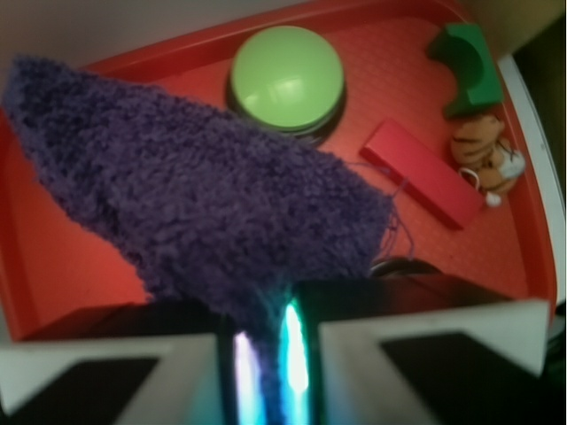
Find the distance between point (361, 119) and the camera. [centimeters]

22.0 cm

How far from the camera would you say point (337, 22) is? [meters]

0.220 m

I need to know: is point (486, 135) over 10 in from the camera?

no

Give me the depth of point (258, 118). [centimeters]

18.8 cm

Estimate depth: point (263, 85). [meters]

0.187 m

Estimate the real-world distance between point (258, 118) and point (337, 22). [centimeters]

11.2 cm

